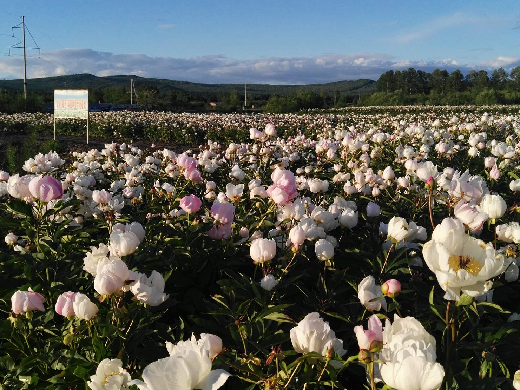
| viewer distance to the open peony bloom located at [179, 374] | 71.0cm. |
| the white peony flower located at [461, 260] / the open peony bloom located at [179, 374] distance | 43.5cm. |
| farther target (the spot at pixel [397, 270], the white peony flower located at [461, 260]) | The spot at pixel [397, 270]. |
